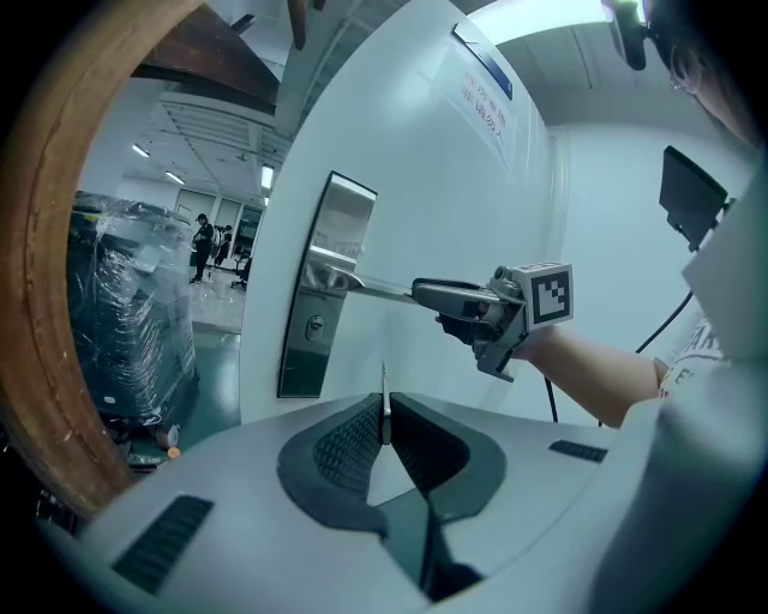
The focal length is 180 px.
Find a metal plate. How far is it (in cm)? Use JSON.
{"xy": [339, 216], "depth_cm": 21.1}
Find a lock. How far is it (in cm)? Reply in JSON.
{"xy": [316, 326], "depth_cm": 23.8}
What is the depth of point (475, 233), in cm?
36.1
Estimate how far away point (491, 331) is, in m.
0.20
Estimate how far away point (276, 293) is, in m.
0.20
